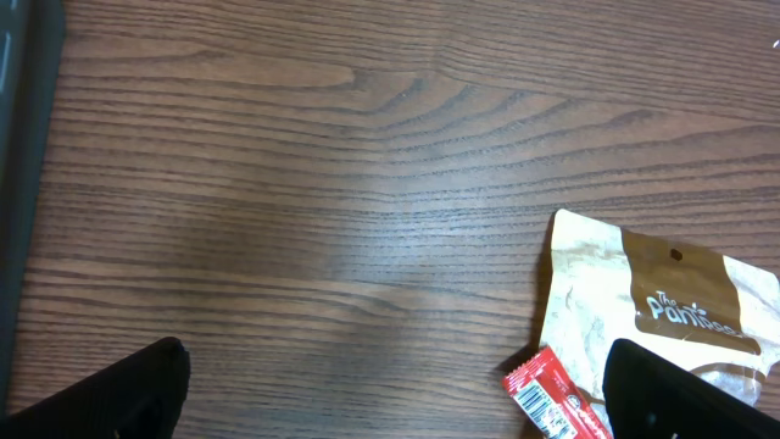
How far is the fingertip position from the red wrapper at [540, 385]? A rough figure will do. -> 0.15 m.
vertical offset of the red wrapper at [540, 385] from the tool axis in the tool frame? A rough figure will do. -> Down by 0.10 m.
